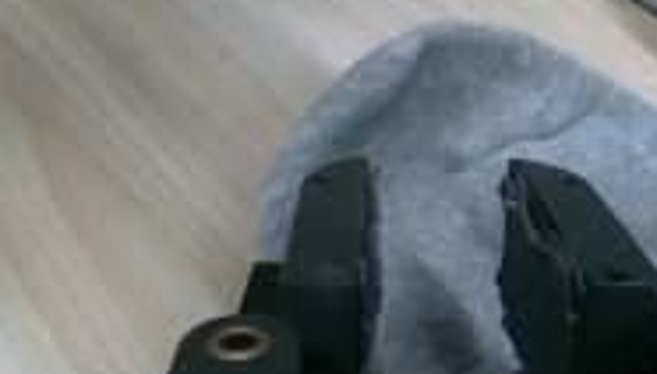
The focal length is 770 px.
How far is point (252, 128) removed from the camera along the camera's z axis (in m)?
0.150

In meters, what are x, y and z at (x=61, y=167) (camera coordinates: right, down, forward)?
(-0.049, -0.004, 0.146)

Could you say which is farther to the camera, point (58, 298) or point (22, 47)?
point (22, 47)

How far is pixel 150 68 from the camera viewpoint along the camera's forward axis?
0.157 meters

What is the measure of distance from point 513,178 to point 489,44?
0.113 ft

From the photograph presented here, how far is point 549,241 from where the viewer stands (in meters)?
0.077

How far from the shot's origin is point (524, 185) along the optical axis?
86 millimetres

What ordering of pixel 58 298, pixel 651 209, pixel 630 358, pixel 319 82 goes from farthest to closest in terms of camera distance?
pixel 319 82 > pixel 58 298 > pixel 651 209 > pixel 630 358

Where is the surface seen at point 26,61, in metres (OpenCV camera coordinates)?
(-0.061, -0.025, 0.158)

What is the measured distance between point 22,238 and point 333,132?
0.208ft

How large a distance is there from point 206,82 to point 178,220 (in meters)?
0.031

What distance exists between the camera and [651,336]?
0.068 meters

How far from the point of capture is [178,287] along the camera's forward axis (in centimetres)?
13.5

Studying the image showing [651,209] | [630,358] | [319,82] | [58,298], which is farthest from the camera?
[319,82]

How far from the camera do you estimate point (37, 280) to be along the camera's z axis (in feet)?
0.445

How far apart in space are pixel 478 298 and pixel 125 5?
10.1 centimetres

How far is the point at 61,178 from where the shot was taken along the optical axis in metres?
0.145

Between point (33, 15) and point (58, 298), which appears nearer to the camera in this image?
point (58, 298)

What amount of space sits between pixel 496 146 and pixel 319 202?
1.99 inches

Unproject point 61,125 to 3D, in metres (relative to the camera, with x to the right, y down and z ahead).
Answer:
(-0.051, -0.012, 0.151)

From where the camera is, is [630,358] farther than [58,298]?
No

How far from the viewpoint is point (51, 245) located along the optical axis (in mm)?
139

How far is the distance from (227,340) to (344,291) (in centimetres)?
1.1
